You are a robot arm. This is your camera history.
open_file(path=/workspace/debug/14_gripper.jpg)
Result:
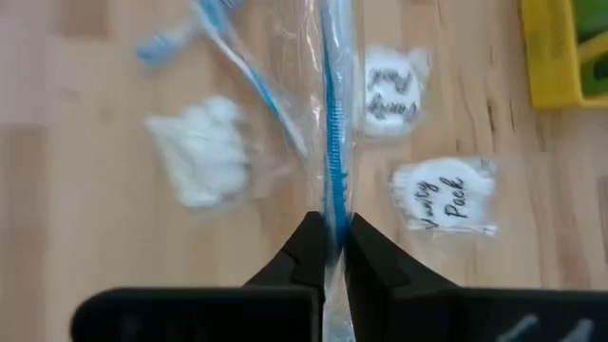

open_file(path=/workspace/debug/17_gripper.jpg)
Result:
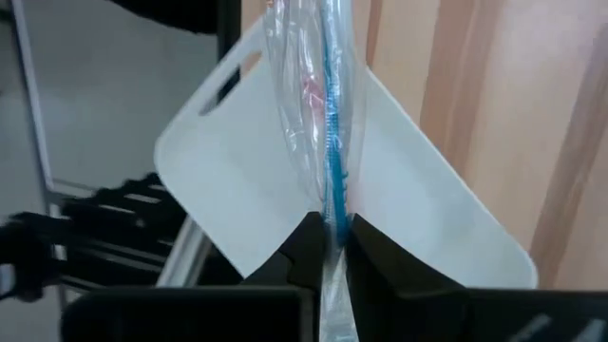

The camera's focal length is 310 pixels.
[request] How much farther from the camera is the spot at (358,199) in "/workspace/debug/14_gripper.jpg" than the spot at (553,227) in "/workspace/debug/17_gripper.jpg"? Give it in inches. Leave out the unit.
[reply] 2.5
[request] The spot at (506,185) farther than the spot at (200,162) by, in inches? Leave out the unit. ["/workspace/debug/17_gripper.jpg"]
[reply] 1.2
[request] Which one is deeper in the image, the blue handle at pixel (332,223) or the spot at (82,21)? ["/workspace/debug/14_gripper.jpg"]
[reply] spot at (82,21)
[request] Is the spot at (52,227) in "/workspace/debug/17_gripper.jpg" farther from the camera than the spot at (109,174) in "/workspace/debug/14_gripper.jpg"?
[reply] yes
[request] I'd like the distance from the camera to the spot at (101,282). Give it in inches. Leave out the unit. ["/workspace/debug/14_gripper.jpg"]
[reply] 9.8
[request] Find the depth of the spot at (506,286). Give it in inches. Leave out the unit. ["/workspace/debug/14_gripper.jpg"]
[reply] 10.8
